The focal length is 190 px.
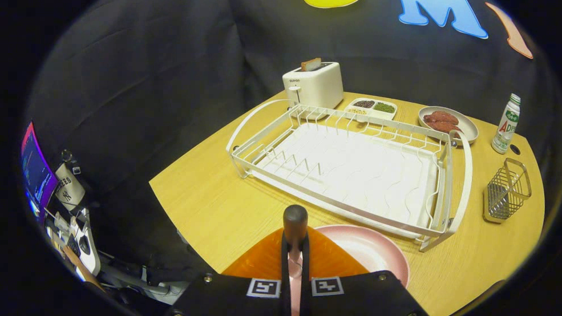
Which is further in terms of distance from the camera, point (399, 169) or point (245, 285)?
point (399, 169)

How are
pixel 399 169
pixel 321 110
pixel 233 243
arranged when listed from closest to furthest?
pixel 233 243 < pixel 399 169 < pixel 321 110

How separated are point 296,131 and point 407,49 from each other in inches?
21.60

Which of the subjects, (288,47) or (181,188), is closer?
(181,188)

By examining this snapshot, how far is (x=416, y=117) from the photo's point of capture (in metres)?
0.471

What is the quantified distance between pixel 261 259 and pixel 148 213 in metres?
1.113

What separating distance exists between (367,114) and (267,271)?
55.1cm

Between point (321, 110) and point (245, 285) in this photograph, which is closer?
point (245, 285)

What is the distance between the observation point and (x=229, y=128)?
2.242 feet

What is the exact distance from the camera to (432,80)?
1.493 ft

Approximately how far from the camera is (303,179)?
1.163ft

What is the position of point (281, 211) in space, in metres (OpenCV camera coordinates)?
(0.000, 0.106, 0.312)

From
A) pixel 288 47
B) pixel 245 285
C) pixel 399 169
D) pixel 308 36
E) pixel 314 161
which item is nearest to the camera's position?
pixel 245 285

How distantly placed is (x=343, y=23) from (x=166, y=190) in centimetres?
89.7

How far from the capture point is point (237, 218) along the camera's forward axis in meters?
0.315

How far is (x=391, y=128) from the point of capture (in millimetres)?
452

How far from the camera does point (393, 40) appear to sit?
1.490 feet

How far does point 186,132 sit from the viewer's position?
905 mm

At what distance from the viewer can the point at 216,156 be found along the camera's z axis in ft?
1.715

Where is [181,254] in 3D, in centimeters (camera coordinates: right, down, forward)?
(-59.3, 64.1, 83.7)

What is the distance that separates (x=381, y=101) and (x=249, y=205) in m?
0.580

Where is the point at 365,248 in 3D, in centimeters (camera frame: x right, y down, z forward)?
(11.5, 14.6, 21.3)

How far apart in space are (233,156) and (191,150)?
0.309 meters
